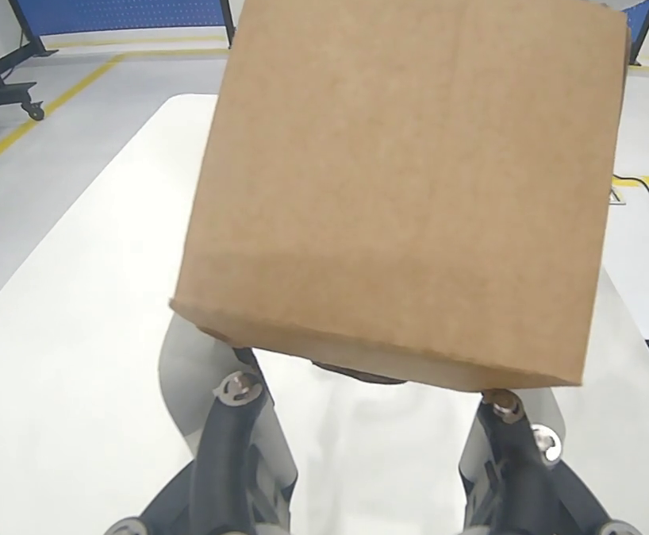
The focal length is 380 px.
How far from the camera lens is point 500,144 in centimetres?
7.7

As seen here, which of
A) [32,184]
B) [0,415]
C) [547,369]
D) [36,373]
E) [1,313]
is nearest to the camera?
[547,369]

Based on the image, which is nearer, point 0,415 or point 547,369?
point 547,369

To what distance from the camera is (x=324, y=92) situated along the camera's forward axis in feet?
0.271

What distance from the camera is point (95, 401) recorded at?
11.32 inches

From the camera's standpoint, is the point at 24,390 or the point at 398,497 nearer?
the point at 398,497

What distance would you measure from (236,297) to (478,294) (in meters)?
0.048

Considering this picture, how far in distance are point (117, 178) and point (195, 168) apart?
95 mm

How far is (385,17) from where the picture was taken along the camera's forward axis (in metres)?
0.084

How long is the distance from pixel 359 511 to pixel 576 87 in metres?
0.242

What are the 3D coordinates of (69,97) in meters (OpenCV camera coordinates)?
(-1.503, -1.002, 2.467)

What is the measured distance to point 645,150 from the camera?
171.5cm

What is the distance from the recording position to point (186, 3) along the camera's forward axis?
2.836m

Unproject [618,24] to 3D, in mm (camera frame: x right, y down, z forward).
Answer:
(64, -55, 78)

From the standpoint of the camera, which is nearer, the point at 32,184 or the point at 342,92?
the point at 342,92

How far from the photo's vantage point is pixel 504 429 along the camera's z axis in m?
0.079

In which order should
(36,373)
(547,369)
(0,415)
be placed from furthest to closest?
(36,373) → (0,415) → (547,369)

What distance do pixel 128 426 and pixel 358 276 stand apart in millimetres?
269

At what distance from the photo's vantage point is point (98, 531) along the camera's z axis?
0.222 m

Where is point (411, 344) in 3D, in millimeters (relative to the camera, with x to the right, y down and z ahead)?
(17, 15, 72)

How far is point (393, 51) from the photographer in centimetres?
8.2

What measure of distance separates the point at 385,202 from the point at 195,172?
0.490 metres

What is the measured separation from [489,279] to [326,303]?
33 millimetres
